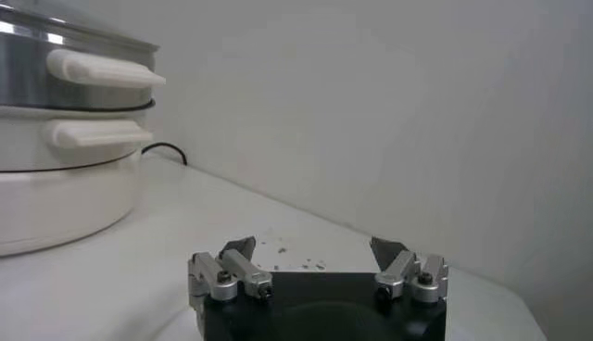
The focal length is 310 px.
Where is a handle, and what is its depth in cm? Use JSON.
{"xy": [79, 68], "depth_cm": 24.2}
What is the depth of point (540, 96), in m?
0.403
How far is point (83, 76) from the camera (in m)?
0.243
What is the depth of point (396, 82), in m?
0.466
